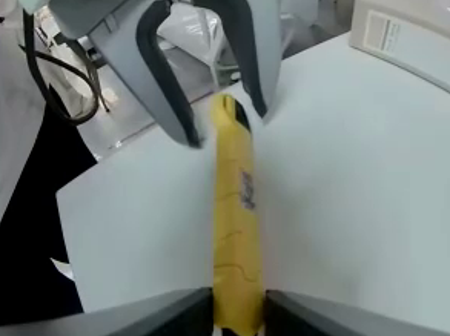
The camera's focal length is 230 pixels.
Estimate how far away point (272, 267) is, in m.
0.12
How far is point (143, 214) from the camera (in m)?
0.14
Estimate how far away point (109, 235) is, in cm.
13.8
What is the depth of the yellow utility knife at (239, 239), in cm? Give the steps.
Real size ≈ 2.4 cm
Edges: (213, 239), (256, 239)
Size in the image = 256 − 213 = 43 px
Distance from the camera = focal length × real size ÷ size in the image = 230 × 2.4 ÷ 43 = 12.8 cm
